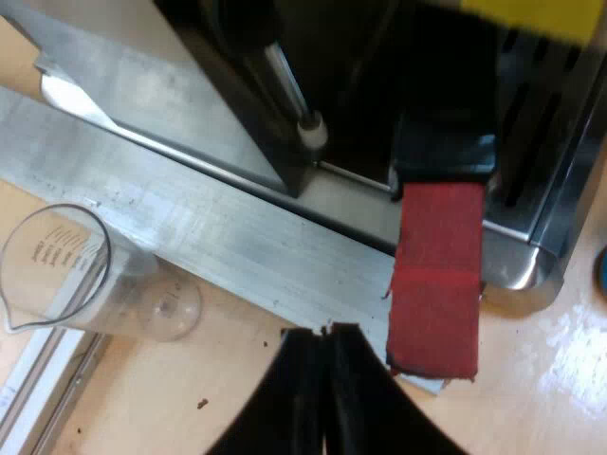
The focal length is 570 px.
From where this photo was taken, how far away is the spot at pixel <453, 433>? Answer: 29.5 centimetres.
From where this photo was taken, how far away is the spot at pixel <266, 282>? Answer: 28.2 centimetres.
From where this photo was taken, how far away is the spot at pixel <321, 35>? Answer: 24.0 centimetres.
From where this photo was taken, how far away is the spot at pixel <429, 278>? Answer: 13.7 centimetres.
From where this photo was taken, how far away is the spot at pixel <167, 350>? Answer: 33.6 centimetres.
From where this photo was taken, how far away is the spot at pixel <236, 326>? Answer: 33.2 centimetres.
